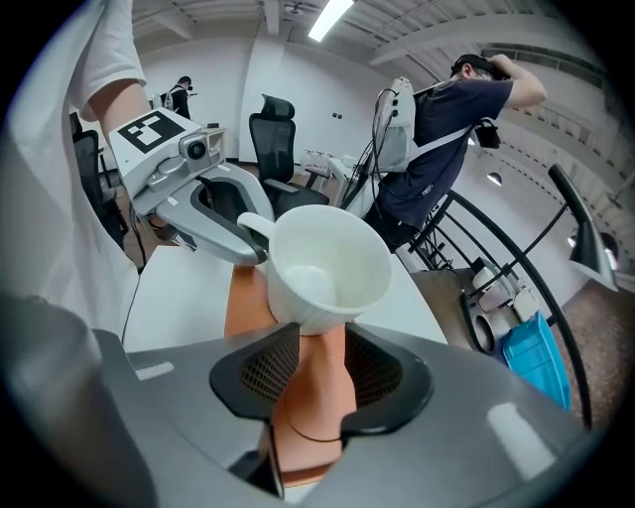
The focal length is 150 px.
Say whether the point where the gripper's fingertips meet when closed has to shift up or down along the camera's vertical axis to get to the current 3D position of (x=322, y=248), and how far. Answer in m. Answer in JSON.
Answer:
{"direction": "up", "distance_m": 0.054}

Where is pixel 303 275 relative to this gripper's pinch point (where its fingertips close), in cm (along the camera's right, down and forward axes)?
(-0.8, -2.7, 4.5)

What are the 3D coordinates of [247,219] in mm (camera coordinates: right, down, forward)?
(-57, -24, 113)

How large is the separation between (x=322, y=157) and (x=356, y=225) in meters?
3.56

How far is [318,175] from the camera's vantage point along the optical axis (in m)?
1.27

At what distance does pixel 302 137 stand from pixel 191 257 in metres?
3.49

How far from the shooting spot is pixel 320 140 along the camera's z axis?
2.90 metres

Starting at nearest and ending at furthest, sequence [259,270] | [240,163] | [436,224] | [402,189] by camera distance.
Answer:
1. [259,270]
2. [402,189]
3. [436,224]
4. [240,163]

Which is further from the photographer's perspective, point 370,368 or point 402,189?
point 402,189

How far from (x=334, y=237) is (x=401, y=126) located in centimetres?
66.6

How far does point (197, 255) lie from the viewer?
0.823 ft

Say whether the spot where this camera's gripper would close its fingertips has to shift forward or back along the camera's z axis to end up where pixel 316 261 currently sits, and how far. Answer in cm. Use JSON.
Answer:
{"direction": "forward", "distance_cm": 4.7}

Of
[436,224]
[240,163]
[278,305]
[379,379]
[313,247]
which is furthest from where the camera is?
[240,163]

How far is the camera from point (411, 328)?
0.25m

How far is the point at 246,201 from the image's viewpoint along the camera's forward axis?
13.3cm

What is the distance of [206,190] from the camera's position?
12.9 cm

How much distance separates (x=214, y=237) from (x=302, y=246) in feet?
0.26

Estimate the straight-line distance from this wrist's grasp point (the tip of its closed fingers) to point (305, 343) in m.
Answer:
0.05

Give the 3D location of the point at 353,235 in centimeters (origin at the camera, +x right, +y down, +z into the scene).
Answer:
(3.3, -1.3, 13.9)

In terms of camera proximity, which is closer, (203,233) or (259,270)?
(203,233)

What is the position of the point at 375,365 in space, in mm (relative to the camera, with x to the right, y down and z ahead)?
(31, 63, 67)

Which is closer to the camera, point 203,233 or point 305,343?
point 203,233

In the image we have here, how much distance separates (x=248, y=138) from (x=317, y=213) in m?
3.45

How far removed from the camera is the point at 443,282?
392 millimetres

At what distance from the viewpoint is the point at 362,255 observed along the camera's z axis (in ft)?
0.45

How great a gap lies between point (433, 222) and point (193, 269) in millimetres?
1901

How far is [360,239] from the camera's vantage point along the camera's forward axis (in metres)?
0.14
